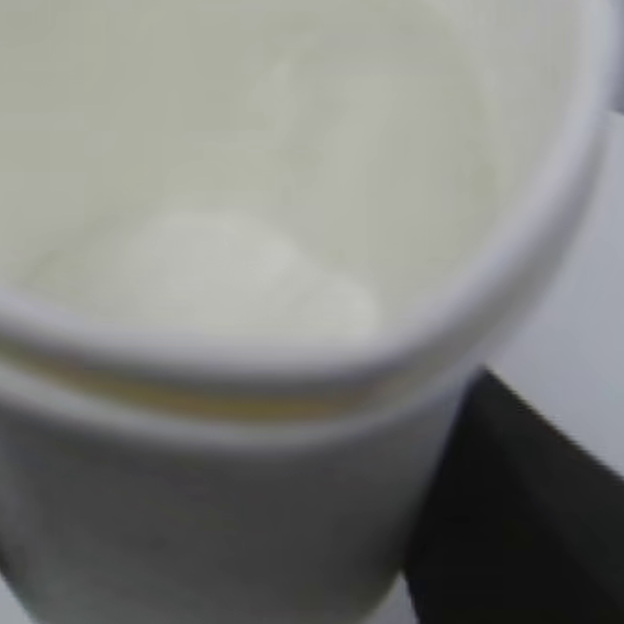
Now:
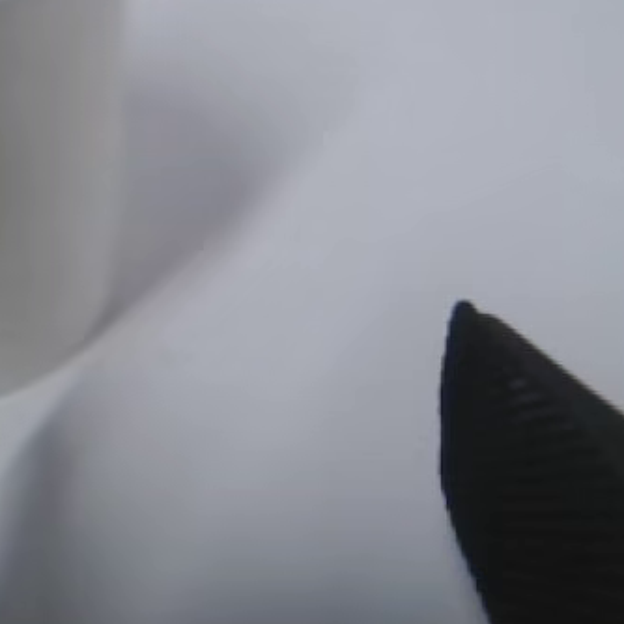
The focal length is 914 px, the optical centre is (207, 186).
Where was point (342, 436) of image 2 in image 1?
out of view
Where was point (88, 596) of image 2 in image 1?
out of view
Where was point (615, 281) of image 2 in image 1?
out of view
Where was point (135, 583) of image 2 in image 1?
out of view
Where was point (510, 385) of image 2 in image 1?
on the gripper
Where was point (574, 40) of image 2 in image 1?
out of view
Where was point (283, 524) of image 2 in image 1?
out of view
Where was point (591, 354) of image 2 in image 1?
out of view
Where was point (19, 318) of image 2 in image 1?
out of view
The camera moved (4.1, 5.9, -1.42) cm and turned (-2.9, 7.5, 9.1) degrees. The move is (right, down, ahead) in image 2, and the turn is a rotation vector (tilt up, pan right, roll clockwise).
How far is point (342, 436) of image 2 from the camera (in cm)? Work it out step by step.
Match in image 1: out of view, so can't triangulate
Depth by eye ≈ 14.3 cm
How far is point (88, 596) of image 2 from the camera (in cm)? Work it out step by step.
Match in image 1: out of view, so can't triangulate
Depth by eye ≈ 12.6 cm
